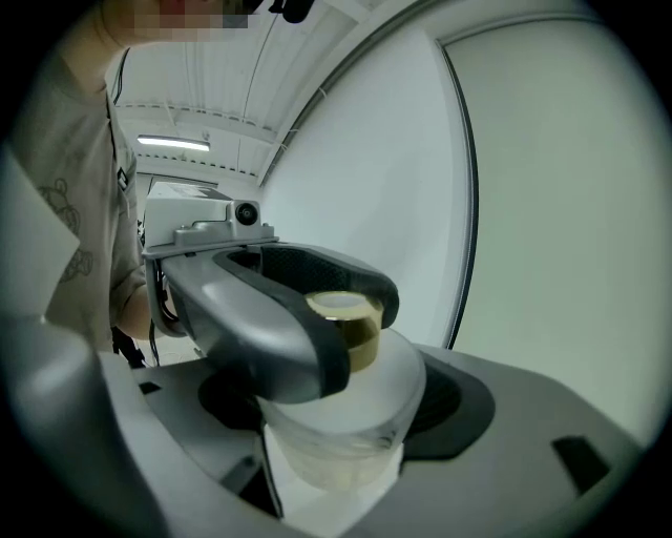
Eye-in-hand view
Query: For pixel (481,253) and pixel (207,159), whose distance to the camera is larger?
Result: pixel (207,159)
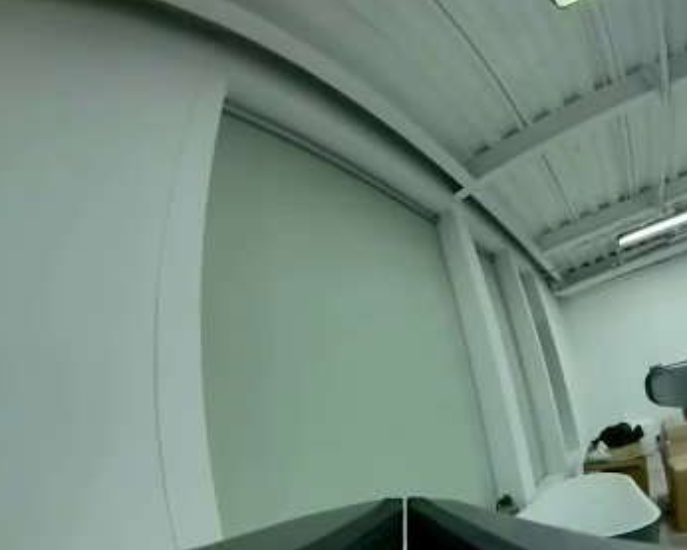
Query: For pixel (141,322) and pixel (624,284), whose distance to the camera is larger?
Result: pixel (624,284)
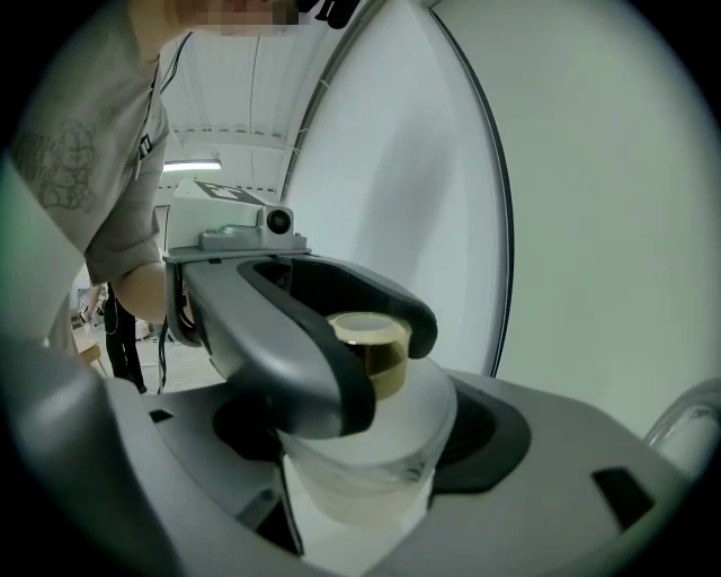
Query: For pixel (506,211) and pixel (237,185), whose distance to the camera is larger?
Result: pixel (237,185)
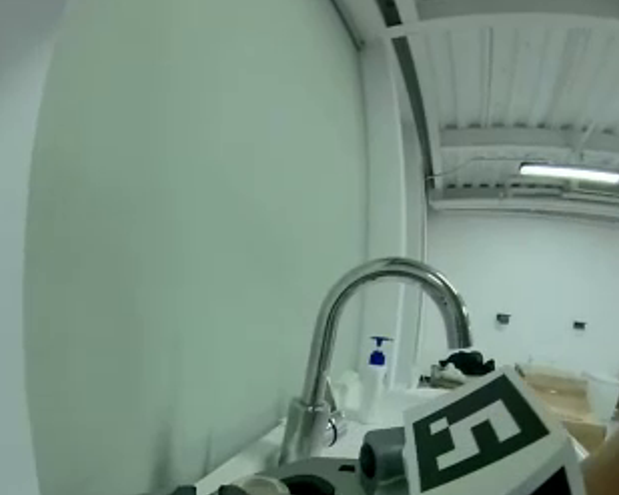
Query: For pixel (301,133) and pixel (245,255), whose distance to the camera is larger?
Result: pixel (301,133)
